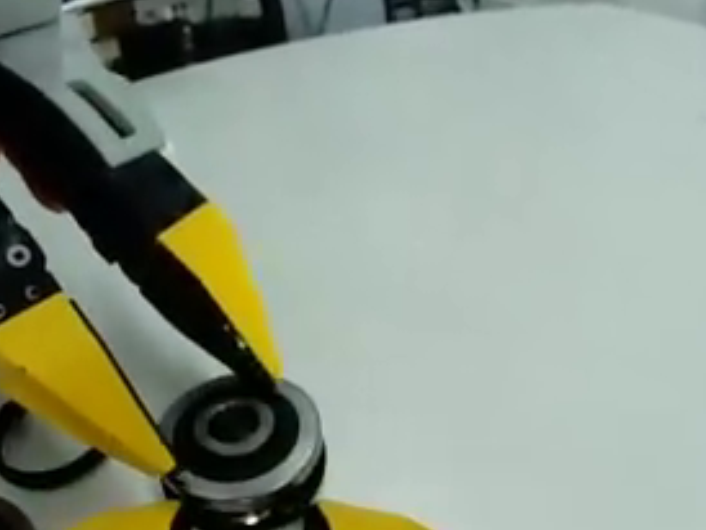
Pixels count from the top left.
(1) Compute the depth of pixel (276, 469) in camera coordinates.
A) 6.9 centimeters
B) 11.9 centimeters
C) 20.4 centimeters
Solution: B
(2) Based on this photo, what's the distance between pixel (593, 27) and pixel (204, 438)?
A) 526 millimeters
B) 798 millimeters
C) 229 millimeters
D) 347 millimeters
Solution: B
